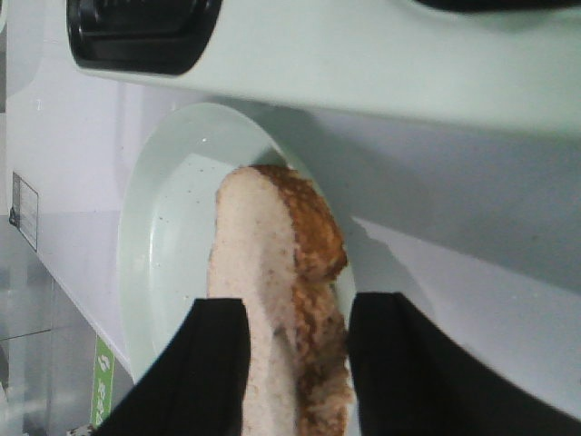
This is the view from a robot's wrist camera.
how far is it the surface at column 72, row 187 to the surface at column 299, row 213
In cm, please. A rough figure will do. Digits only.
35

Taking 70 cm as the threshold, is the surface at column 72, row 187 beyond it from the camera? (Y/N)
N

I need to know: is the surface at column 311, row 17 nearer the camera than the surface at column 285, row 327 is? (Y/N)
Y

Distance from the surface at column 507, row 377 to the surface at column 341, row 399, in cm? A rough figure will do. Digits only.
5

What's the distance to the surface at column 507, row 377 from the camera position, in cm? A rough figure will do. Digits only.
13

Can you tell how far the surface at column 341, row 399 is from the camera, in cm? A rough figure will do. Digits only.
13

